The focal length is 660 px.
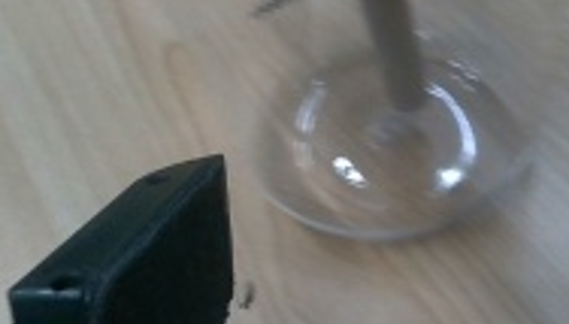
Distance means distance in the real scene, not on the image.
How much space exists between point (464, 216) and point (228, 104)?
0.07 m

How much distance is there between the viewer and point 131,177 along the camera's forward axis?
6.80 inches

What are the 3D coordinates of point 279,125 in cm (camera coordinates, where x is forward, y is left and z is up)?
(16.8, 0.0, 0.9)

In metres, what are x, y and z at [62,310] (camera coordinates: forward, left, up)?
(0.066, 0.020, -0.014)

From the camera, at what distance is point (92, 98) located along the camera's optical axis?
0.19m

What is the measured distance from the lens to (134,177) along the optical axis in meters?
0.17

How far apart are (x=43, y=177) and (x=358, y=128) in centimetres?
8.0

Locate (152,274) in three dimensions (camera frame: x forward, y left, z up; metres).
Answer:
(0.075, 0.014, -0.012)

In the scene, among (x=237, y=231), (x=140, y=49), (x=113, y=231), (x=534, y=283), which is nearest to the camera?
(x=113, y=231)

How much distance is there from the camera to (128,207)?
0.08m

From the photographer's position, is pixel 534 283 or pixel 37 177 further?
pixel 37 177

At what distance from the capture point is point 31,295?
0.219 feet

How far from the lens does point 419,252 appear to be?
0.14 meters

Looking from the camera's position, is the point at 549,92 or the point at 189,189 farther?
the point at 549,92

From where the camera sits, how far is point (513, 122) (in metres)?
0.15

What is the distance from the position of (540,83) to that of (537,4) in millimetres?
30

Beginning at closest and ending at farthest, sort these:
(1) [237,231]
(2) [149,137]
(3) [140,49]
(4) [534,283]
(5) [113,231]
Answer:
(5) [113,231], (4) [534,283], (1) [237,231], (2) [149,137], (3) [140,49]

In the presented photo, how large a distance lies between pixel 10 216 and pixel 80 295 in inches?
4.61

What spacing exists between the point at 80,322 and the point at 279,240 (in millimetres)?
88

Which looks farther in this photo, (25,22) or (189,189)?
(25,22)

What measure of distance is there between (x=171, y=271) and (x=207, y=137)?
0.10m

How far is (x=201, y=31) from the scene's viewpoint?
0.20 m

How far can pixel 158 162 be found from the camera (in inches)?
6.82
